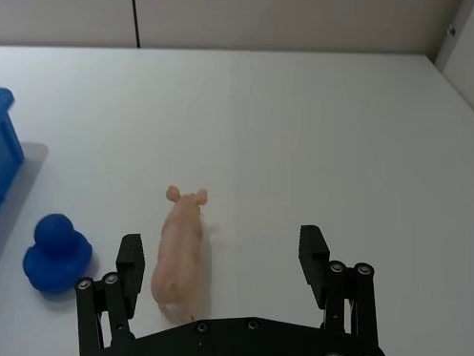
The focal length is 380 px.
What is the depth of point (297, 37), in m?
0.544
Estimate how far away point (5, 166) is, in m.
0.328
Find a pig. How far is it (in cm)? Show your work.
Position in the image: (178, 251)
Opposite edges: (158, 251), (200, 256)
Size in the image = √((200 − 158)² + (256 − 251)²) = 42 px
Real size ≈ 2.8 cm
Distance from the camera = focal length × real size ÷ size in the image = 380 × 2.8 ÷ 42 = 25.3 cm
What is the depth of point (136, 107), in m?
0.441
